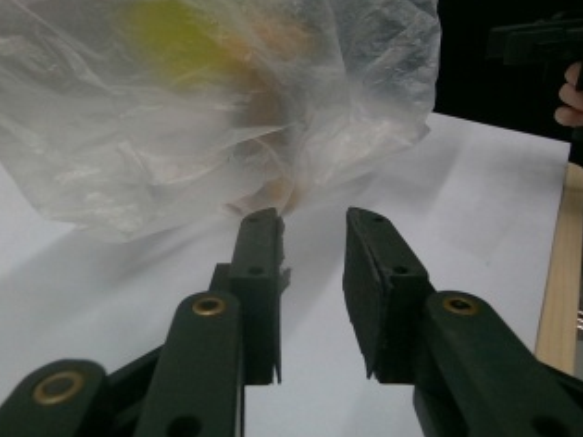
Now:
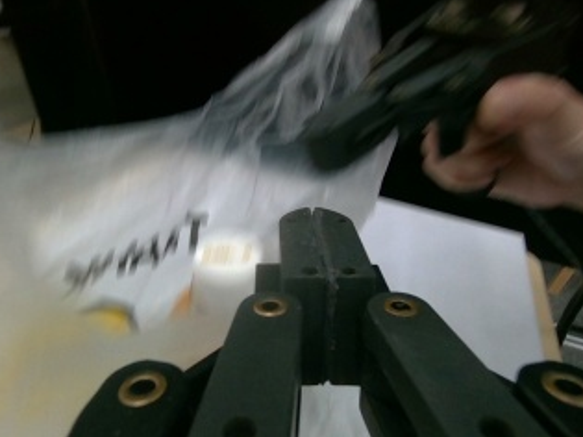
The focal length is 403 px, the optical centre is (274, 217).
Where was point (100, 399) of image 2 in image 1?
on the gripper
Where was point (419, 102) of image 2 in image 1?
moved
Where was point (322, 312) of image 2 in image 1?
on the gripper
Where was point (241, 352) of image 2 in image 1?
on the gripper
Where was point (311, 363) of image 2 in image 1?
on the gripper
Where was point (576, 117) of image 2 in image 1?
out of view
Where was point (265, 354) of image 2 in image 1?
on the gripper
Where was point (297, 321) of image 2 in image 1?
on the gripper
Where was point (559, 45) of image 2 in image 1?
out of view
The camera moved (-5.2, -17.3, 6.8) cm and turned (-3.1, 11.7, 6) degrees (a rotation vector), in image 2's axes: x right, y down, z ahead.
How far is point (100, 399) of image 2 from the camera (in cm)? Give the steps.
Match in image 1: it moves with the camera, so can't triangulate
Depth ≈ 5.5 cm
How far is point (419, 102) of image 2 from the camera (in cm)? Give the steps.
Match in image 1: it moved, so can't triangulate
Depth ≈ 16.6 cm
